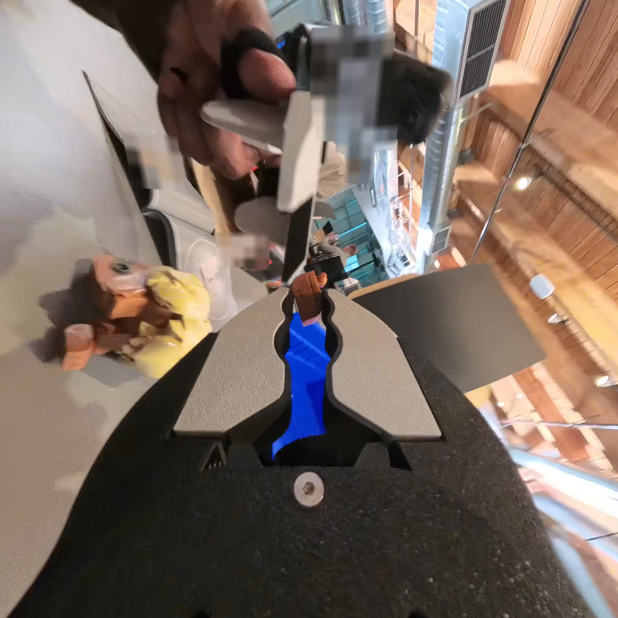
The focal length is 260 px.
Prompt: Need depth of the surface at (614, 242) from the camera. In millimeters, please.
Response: 2508

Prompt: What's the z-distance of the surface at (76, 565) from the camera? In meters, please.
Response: 0.043

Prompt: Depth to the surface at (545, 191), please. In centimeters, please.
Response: 299.2

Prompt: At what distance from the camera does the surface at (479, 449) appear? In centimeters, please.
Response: 6.1

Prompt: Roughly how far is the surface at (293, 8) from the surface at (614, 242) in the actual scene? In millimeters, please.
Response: 6345

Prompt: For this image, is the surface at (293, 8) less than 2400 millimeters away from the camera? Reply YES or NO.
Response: NO

